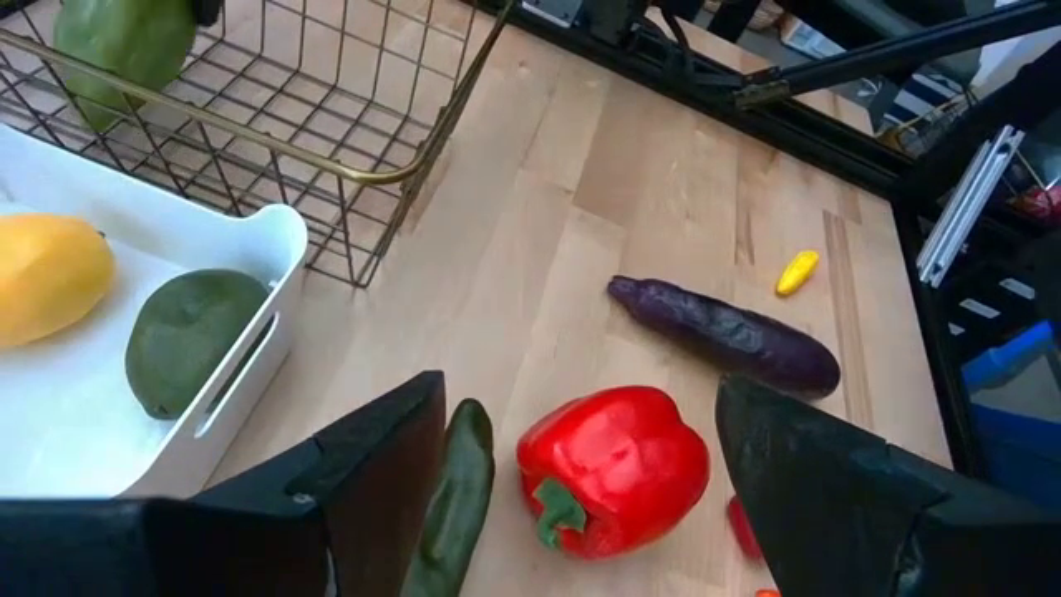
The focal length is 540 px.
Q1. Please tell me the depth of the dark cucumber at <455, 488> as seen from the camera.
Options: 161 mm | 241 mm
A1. 241 mm

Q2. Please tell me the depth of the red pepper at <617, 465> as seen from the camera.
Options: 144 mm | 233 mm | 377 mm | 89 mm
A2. 233 mm

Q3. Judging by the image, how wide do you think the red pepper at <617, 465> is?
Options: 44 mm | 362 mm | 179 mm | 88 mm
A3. 88 mm

